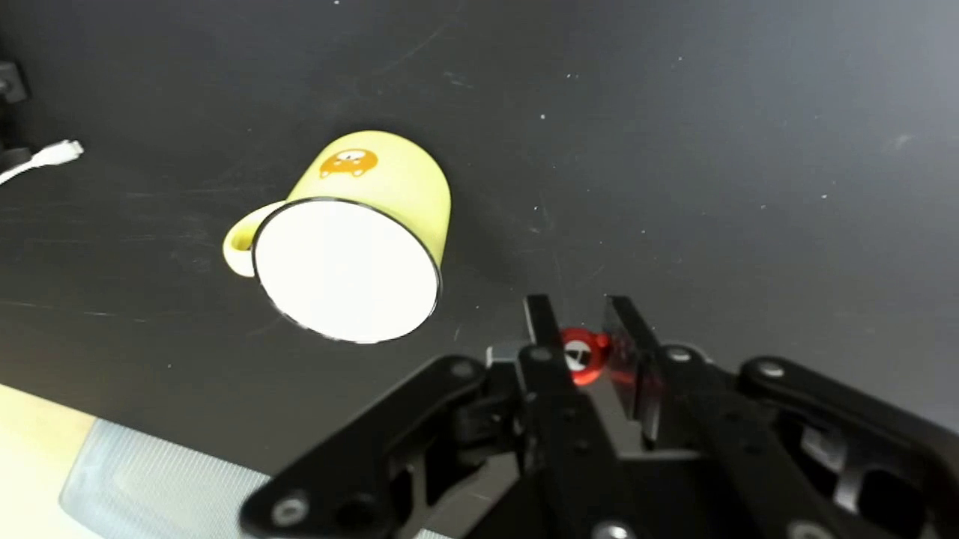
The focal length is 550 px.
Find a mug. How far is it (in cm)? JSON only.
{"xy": [338, 248], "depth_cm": 26.4}
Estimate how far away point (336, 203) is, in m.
0.250
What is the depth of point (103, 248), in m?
0.395
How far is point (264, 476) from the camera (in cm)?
58.9
